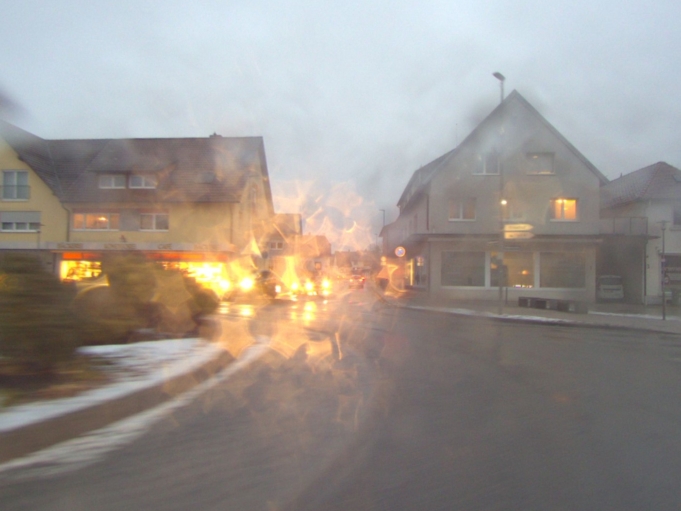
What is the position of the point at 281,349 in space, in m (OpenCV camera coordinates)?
(-0.98, 1.51, 7.86)

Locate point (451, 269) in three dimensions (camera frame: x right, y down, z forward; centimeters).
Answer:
(703, 88, 3058)

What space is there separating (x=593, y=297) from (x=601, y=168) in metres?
7.51

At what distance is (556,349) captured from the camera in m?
9.22

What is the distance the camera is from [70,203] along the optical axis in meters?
32.5

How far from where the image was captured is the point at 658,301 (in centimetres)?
2985

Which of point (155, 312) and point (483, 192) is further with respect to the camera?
point (483, 192)

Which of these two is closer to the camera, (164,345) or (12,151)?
(164,345)

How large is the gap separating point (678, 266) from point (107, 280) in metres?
32.2

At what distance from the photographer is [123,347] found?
6109 millimetres

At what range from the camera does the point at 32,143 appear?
119ft

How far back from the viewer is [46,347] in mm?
4526

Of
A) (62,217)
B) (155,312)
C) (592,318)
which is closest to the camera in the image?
(155,312)

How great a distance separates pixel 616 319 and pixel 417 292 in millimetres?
16566

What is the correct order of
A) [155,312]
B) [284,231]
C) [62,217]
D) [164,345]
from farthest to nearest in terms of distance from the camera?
1. [284,231]
2. [62,217]
3. [155,312]
4. [164,345]

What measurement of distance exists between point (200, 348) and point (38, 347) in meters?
2.63

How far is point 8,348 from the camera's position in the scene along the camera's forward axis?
428 cm

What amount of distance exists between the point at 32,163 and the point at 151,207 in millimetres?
8975

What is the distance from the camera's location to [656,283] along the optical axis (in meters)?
30.3

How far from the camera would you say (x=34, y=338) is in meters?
4.43

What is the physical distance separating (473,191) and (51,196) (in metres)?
28.6

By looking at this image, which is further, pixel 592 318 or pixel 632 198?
pixel 632 198

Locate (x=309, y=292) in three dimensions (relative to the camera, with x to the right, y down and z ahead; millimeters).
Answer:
(-1941, 2211, 29841)
